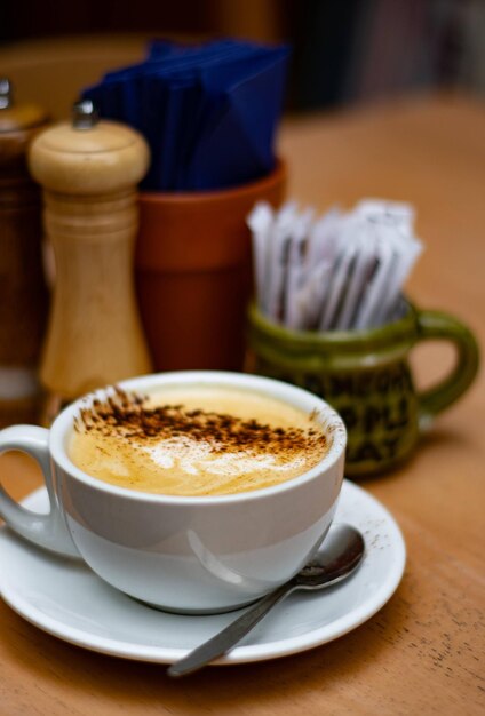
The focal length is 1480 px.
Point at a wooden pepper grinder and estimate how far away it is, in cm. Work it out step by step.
Pixel: (89, 253)
Endpoints: (89, 102), (89, 390)
Span in pixels = 390 - 102 = 288 px
Actual span ~ 14.4 cm
Depth = focal length * actual span / span in pixels = 1480 * 14.4 / 288 = 74.0 cm
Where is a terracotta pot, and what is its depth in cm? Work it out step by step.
Pixel: (199, 273)
Endpoints: (176, 370), (215, 191)
Span in pixels = sqrt((215 - 176)**2 + (370 - 191)**2) = 183 px
Actual span ~ 9.7 cm
Depth = focal length * actual span / span in pixels = 1480 * 9.7 / 183 = 78.4 cm
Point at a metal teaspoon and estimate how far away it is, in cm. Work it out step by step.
Pixel: (309, 578)
Endpoints: (169, 674), (362, 537)
Span in pixels = sqrt((362 - 169)**2 + (674 - 537)**2) = 237 px
Actual span ~ 10.3 cm
Depth = focal length * actual span / span in pixels = 1480 * 10.3 / 237 = 64.3 cm
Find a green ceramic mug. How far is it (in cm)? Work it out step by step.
Pixel: (370, 378)
Endpoints: (253, 355), (459, 396)
Span in pixels = sqrt((459 - 253)**2 + (396 - 355)**2) = 210 px
Actual span ~ 10.5 cm
Depth = focal length * actual span / span in pixels = 1480 * 10.5 / 210 = 74.0 cm
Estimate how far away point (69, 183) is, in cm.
70.8
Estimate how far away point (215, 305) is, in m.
0.80
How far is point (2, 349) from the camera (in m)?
0.79
